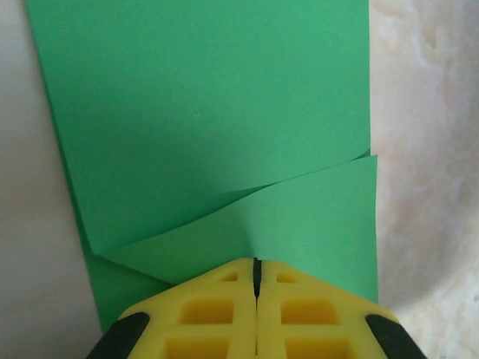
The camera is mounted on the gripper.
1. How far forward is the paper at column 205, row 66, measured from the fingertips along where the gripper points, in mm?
10 millimetres
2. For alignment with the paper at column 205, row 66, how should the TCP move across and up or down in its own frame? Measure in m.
left: 0.012 metres, up: 0.055 metres
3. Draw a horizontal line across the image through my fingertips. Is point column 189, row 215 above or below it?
above
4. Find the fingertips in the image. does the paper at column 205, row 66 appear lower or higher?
higher
